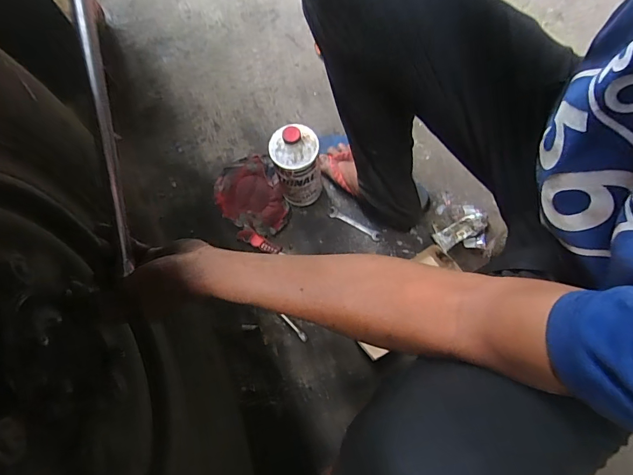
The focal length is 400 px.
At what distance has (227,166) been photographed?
2.833 ft

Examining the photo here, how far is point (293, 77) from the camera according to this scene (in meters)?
0.936

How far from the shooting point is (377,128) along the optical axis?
586mm

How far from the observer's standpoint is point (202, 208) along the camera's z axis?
853 mm

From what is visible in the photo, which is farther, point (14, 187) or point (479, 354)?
point (14, 187)

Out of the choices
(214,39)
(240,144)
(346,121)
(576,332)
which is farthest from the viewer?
(214,39)

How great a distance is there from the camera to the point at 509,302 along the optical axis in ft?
0.965

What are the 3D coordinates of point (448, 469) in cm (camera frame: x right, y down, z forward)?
(8.5, 14.9, 25.4)

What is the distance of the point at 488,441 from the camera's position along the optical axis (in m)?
0.262

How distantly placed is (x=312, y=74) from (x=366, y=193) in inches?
14.83

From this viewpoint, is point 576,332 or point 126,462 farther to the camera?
point 126,462

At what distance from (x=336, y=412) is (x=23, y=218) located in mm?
546

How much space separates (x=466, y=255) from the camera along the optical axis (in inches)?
30.11

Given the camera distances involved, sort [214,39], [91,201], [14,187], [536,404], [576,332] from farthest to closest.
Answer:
1. [214,39]
2. [91,201]
3. [14,187]
4. [536,404]
5. [576,332]

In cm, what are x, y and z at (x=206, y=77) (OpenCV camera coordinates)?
(-26.2, -38.2, 94.5)

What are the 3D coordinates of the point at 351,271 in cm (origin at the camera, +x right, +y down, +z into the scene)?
(3.2, 3.1, 36.0)

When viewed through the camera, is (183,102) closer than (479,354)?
No

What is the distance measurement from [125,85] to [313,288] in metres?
0.826

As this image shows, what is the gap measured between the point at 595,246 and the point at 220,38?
3.120 ft

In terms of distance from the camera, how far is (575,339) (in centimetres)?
23.6

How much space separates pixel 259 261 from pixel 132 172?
614mm

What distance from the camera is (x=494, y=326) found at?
0.285 meters

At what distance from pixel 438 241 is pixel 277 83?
521 mm
